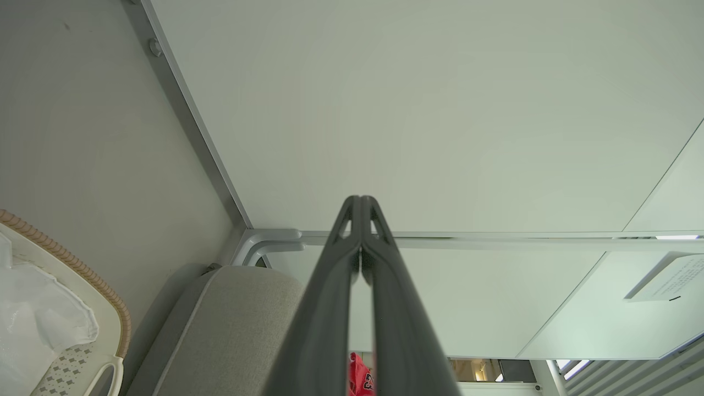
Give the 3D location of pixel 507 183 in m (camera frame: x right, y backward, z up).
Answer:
(0.418, -0.714, 0.071)

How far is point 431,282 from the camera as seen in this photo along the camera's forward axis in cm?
100.3

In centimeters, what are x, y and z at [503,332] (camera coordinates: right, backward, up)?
(69.1, -119.9, -56.4)

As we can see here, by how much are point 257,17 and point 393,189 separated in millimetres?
505

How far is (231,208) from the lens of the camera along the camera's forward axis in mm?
946

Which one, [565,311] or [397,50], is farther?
[565,311]

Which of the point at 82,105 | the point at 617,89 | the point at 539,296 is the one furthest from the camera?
the point at 539,296

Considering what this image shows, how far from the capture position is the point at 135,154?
0.578m

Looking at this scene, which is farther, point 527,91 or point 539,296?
point 539,296

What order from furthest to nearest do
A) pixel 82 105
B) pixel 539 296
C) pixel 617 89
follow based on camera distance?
pixel 539 296 → pixel 617 89 → pixel 82 105

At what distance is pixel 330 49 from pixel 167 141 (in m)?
0.476

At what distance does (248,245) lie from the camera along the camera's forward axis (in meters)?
0.902

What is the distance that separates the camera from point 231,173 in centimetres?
75.3

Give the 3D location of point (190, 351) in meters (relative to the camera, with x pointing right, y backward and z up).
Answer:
(-0.352, -0.562, -0.309)

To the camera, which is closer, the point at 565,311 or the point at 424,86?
the point at 424,86

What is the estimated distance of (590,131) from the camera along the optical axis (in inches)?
23.87

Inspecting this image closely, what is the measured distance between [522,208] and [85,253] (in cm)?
102.4

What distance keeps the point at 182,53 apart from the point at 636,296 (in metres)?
1.597

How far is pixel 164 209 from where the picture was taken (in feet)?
2.149

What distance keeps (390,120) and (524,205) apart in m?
0.465

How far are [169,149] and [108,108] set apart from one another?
17.0cm

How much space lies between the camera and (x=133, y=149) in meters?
0.576

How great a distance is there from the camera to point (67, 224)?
1.422 feet
